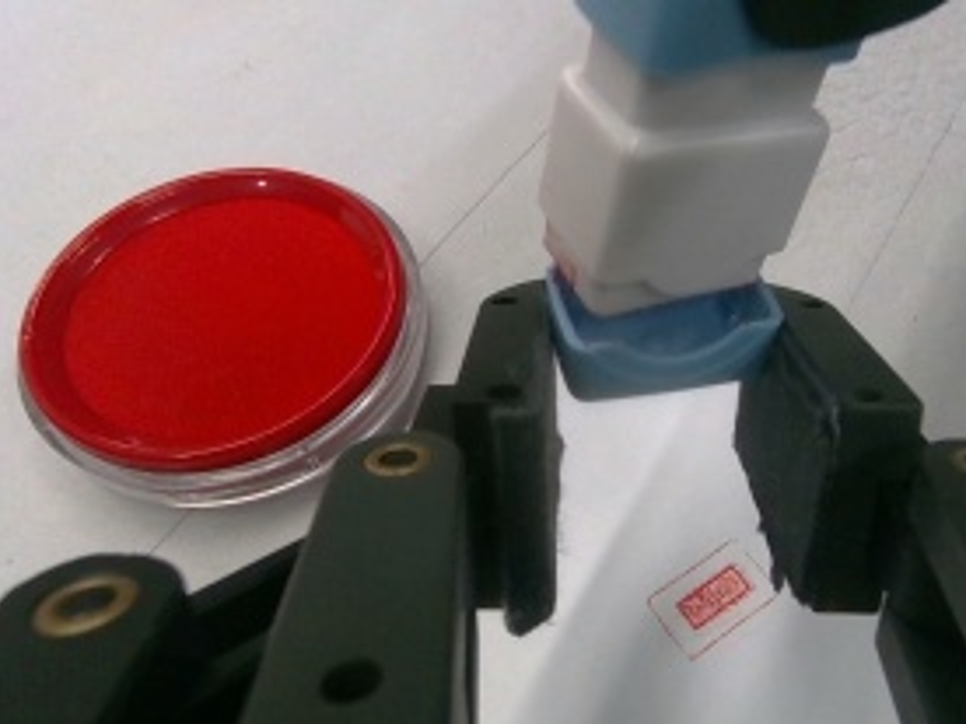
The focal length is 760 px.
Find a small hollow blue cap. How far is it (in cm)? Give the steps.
Position in the image: (694, 341)
Edge pixels: (555, 333), (768, 344)
Size in pixels = √((768 - 555)² + (344 - 333)²) = 213 px
Actual size ≈ 2.5 cm
Depth = focal length · actual size / size in pixels = 760 · 2.5 / 213 = 8.9 cm
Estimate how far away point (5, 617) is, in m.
0.055
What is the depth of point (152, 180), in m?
0.193
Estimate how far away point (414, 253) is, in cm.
16.8
